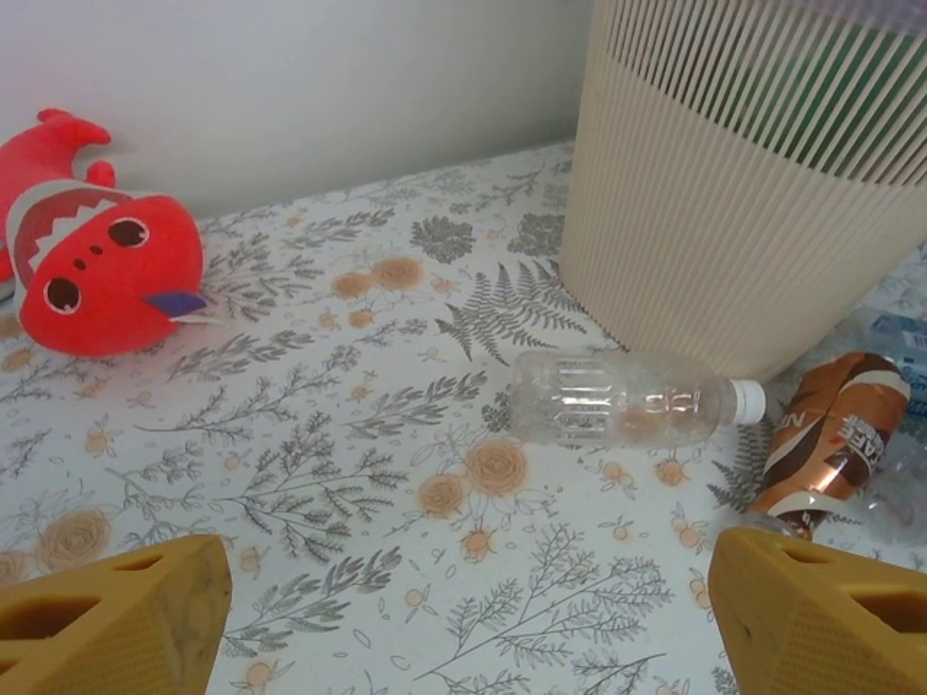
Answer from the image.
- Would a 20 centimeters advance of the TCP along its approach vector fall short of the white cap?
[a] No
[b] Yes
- [b] Yes
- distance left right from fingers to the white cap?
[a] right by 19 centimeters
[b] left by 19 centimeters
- [a] right by 19 centimeters
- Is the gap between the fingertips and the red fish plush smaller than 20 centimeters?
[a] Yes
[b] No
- [b] No
